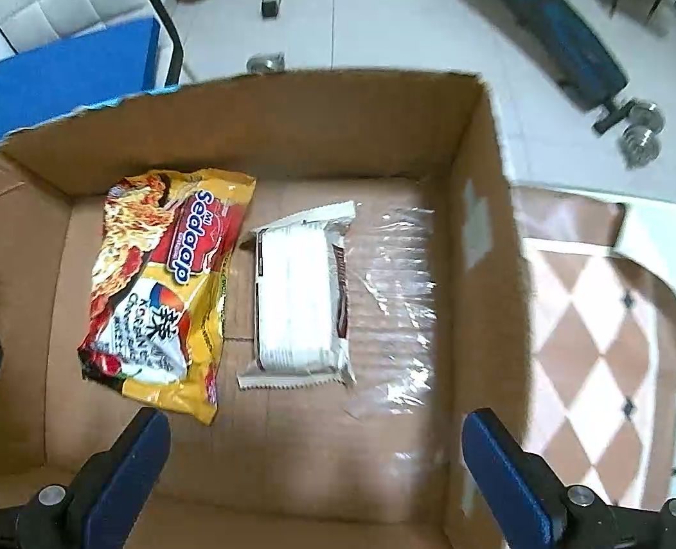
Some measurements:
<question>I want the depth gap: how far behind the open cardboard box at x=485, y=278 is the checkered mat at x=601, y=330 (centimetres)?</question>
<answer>Approximately 5.4 centimeters.</answer>
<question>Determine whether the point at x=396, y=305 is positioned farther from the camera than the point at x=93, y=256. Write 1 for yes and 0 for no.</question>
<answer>0</answer>
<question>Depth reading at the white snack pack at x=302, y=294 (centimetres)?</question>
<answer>Roughly 23.1 centimeters from the viewpoint.</answer>
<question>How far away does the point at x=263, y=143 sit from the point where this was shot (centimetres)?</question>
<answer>24.0 centimeters, roughly.</answer>
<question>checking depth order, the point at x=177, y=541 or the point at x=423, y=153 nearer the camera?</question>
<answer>The point at x=177, y=541 is nearer the lens.</answer>
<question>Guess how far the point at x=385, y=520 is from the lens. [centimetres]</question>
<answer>About 22.4 centimeters from the camera.</answer>
